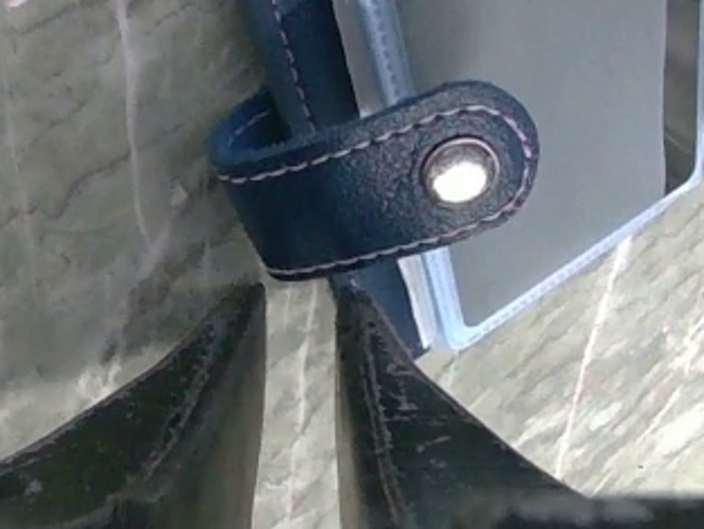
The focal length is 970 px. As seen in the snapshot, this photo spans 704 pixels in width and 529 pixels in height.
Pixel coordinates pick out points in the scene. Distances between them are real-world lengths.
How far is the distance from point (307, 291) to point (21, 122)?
0.058 meters

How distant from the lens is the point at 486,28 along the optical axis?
12.7 cm

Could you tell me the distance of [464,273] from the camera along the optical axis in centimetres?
15.1

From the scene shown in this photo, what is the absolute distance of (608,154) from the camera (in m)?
0.154

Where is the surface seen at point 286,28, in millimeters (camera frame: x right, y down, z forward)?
(-8, -29, 115)

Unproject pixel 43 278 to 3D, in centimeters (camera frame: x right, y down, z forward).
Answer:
(-4.1, 0.2, 13.0)

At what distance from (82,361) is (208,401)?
51mm

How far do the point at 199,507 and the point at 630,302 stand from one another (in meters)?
0.148

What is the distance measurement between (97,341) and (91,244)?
1.7cm

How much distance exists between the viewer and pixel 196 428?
0.300 ft

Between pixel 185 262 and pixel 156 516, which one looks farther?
pixel 185 262

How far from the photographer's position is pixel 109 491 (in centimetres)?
7.5

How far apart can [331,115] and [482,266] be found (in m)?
0.042

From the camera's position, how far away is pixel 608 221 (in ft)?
0.538

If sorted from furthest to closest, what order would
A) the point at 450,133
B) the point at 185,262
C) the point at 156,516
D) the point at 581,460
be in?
the point at 581,460, the point at 185,262, the point at 450,133, the point at 156,516

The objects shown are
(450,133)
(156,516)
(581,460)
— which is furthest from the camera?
(581,460)

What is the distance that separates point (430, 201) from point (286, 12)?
0.028 metres

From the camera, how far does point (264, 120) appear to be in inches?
5.01

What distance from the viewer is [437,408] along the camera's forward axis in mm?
96

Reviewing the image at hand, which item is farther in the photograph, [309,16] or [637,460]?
[637,460]

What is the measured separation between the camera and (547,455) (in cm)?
23.3

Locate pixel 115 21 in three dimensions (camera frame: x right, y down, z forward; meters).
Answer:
(-0.028, -0.029, 0.115)

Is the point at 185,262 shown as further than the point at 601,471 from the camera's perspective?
No
